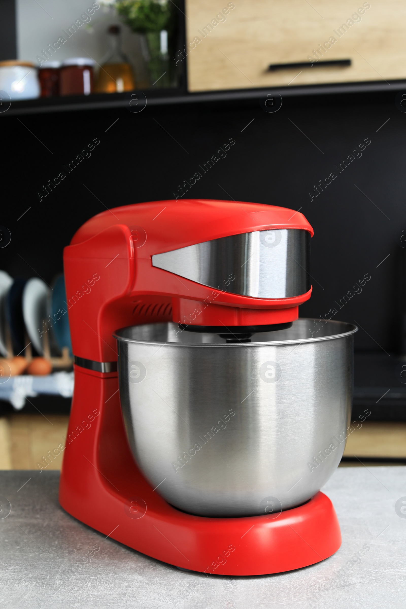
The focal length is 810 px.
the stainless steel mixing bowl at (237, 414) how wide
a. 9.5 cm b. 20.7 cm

b

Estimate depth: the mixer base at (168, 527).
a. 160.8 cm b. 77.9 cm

b

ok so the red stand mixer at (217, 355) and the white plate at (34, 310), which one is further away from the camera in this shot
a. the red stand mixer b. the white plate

b

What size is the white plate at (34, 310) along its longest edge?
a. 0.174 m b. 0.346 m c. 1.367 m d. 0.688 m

a

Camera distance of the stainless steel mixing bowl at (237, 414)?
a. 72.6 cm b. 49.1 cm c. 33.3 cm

a

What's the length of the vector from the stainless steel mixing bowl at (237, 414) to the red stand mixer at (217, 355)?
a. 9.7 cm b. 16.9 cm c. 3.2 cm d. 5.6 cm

d

